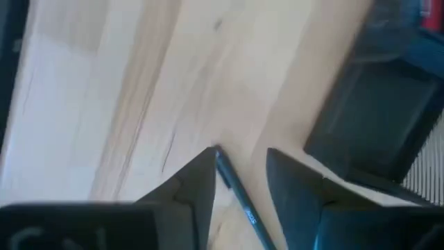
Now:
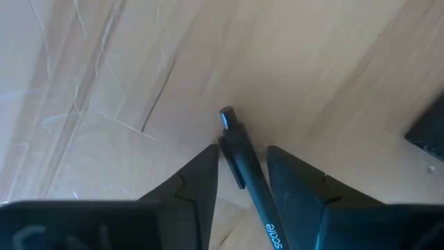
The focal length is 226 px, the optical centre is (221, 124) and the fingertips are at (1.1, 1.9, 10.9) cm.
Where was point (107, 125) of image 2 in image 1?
[143, 172]
